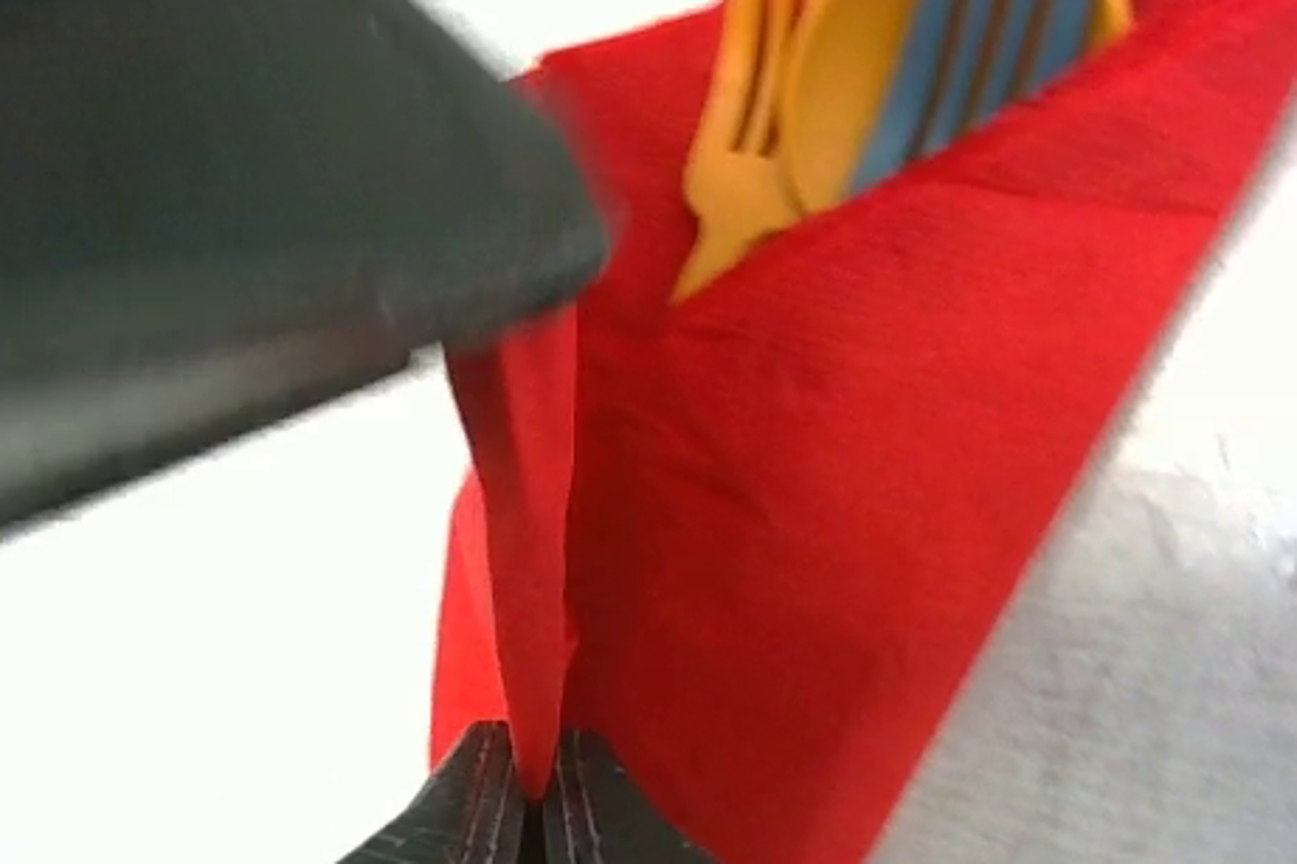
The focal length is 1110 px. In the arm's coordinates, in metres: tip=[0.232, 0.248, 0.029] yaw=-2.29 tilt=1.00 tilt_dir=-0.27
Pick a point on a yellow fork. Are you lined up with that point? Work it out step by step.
Yellow fork: at (732, 184)
Where the gripper would land if lowered straight down: (625, 714)
Gap right in the image: about 0.022 m
Gap up in the image: about 0.075 m
Image right, in the arm's axes = (cos(yaw), sin(yaw)) = (cos(-2.29), sin(-2.29)) = (-0.659, -0.752)
Image up, in the arm's axes = (-sin(yaw), cos(yaw)) = (0.752, -0.659)
Move = gap right * image right + gap up * image up = 0.022 * (-0.659, -0.752) + 0.075 * (0.752, -0.659) = (0.042, -0.066) m
Goal = tip + move = (0.232, 0.248) + (0.042, -0.066) = (0.274, 0.182) m
Distance to move = sqrt(0.042^2 + (-0.066)^2) = 0.078 m
Lined up (within 0.02 m)? 0.078 >= 0.02, so no
